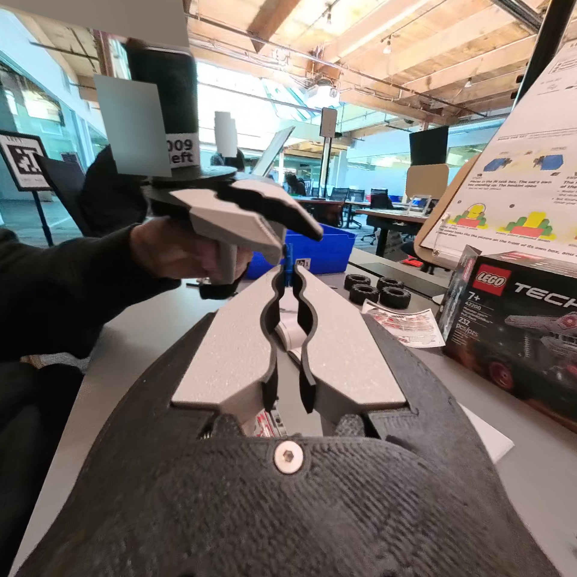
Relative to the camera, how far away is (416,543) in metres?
0.04

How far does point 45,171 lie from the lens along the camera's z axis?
0.93 meters

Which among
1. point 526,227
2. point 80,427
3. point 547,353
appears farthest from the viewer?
point 526,227

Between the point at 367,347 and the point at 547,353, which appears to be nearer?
the point at 367,347

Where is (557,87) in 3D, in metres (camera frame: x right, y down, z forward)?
(0.456, -0.340, 0.410)

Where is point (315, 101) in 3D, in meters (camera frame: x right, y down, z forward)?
(0.562, -3.816, 4.946)

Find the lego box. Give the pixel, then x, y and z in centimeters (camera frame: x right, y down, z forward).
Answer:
[512, 331], at (24.4, 4.7, 26.4)

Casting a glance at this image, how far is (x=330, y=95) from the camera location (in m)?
4.70

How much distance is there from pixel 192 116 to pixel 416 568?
260mm

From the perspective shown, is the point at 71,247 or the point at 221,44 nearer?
the point at 71,247

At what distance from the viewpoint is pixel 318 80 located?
469.7 centimetres

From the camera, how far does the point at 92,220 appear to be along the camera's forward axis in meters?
1.06

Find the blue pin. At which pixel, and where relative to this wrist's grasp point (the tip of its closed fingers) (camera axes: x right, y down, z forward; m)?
(287,268), offset (0.000, 0.004, -0.021)

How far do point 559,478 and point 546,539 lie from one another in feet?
0.20

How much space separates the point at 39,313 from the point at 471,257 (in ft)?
1.60

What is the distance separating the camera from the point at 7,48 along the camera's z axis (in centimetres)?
344.4

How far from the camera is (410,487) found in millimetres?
45

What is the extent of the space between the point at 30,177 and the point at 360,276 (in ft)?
6.57

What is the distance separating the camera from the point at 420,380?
6.9 centimetres
